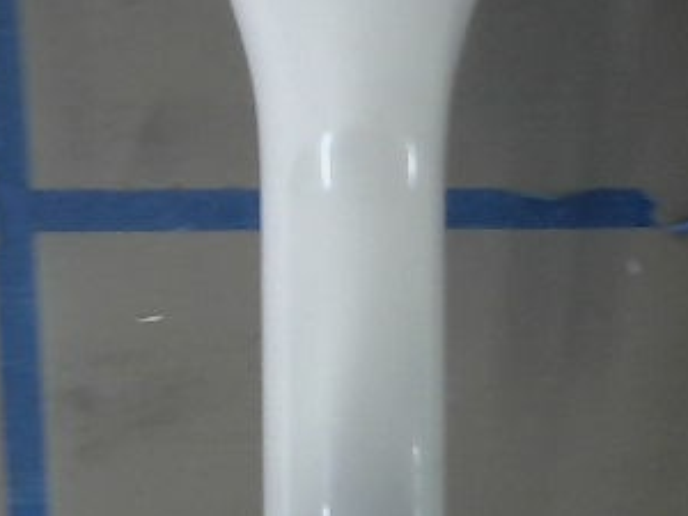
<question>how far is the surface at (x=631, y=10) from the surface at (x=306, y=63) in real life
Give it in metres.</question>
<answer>0.148 m</answer>
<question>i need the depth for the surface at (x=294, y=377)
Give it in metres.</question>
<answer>0.128 m</answer>
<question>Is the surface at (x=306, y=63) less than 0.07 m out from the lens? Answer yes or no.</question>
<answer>no</answer>
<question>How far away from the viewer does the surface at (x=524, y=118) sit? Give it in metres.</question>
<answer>0.253 m</answer>
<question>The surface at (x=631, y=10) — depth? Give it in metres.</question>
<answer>0.250 m</answer>
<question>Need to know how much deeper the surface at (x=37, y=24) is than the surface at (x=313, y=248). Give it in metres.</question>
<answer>0.099 m</answer>
